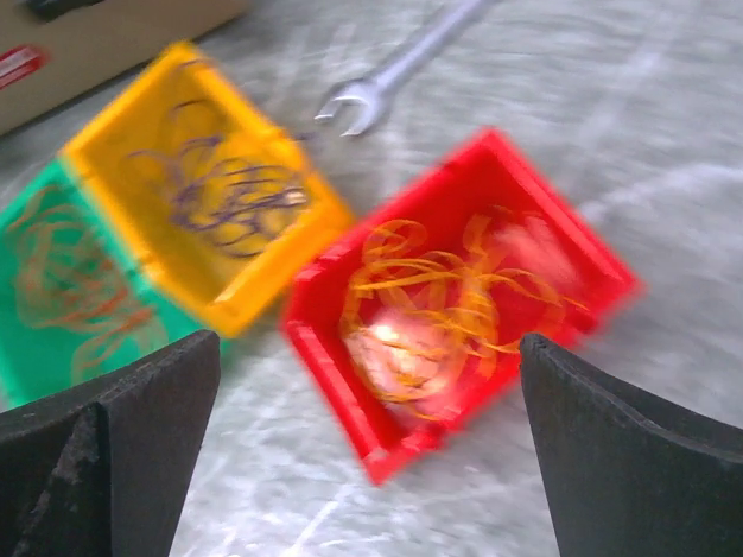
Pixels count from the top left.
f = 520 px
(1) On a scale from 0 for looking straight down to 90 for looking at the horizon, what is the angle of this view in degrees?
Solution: 22°.
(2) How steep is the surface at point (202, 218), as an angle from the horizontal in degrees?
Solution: 3°.
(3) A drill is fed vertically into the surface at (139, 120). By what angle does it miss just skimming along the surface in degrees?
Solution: 13°.
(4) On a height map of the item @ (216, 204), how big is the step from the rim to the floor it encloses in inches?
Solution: 3.0 in.
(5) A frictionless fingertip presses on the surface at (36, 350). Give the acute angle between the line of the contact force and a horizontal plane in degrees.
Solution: 16°.
